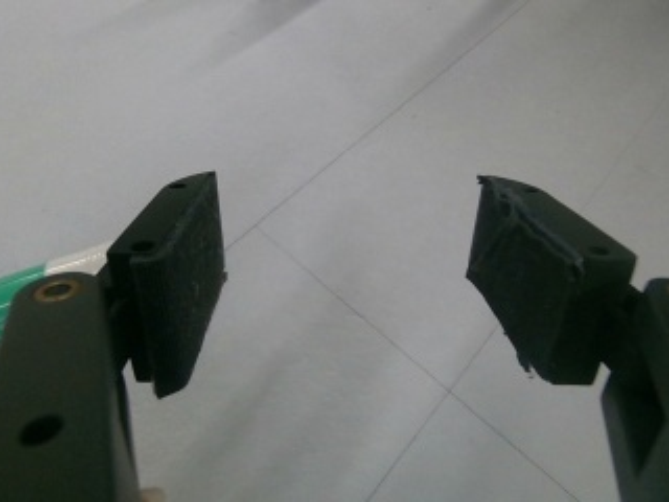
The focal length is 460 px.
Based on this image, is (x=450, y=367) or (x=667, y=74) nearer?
(x=450, y=367)

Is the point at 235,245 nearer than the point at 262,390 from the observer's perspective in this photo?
No

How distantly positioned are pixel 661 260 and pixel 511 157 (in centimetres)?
7.2

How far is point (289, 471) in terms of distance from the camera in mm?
135

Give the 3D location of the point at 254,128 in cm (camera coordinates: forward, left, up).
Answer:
(20.3, 3.6, 5.5)

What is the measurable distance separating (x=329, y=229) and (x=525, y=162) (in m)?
0.096

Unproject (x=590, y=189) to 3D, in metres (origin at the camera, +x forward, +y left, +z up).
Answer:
(0.201, -0.111, 0.027)

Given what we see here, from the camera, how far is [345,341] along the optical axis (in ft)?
0.515

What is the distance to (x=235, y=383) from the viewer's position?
0.479ft

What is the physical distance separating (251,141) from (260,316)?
8.3 cm

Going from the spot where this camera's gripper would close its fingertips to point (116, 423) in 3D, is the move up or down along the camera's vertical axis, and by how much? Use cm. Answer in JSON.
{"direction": "down", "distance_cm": 2.7}

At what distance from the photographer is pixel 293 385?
5.82 inches

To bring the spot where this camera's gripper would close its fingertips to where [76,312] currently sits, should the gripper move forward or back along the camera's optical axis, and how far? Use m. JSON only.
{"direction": "back", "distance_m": 0.037}

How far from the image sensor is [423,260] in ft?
0.577

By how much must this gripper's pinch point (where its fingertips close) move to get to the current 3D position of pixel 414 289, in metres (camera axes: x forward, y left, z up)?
(0.061, -0.029, -0.019)

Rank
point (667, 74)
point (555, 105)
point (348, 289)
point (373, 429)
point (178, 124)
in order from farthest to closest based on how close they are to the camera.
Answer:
point (667, 74) → point (555, 105) → point (178, 124) → point (348, 289) → point (373, 429)

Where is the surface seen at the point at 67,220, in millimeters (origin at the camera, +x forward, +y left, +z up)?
(170, 103, 12)

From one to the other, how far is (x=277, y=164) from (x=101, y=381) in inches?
5.69

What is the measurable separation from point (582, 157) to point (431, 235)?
0.087 meters

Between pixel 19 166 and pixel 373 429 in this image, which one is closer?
pixel 373 429

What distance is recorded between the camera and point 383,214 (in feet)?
0.607

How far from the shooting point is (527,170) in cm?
20.3

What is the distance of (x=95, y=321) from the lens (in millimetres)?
69

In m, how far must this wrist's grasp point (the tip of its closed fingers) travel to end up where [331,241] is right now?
0.069

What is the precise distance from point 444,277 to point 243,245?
0.252 feet

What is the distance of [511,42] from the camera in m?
0.248

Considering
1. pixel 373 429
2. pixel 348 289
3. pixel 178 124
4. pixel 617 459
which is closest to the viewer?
pixel 617 459
